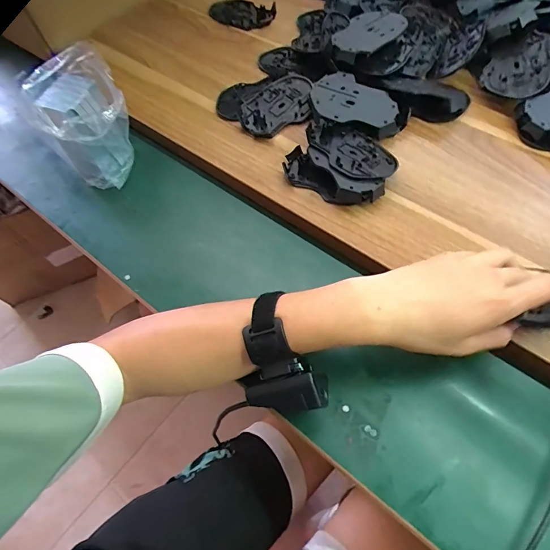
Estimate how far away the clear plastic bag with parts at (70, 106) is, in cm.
44.5
